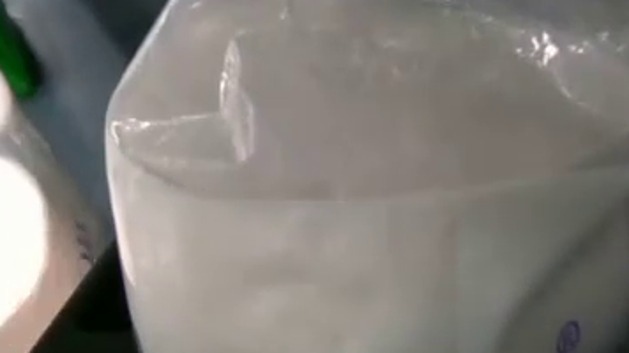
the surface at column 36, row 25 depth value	23.6 in
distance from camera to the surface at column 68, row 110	19.3 in
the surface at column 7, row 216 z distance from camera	7.3 in
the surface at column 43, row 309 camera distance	6.6 in
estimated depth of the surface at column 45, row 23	23.7 in
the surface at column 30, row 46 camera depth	22.4 in
